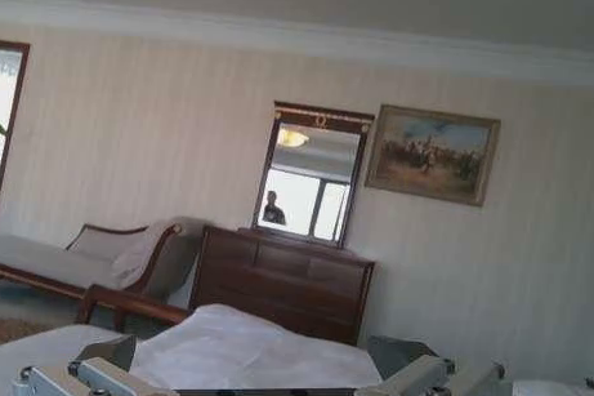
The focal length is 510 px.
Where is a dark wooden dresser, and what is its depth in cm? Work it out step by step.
Position in the image: (307, 287)
Opposite edges: (198, 264), (364, 301)
Apparent span = sqrt((364 - 198)^2 + (301 - 264)^2) = 170 px
Physical span ≈ 109.1 cm
Depth = focal length * physical span / apparent span = 510 * 109.1 / 170 = 327.3 cm
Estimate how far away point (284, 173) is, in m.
3.693
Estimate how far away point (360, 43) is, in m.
3.600
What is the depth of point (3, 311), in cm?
331.9
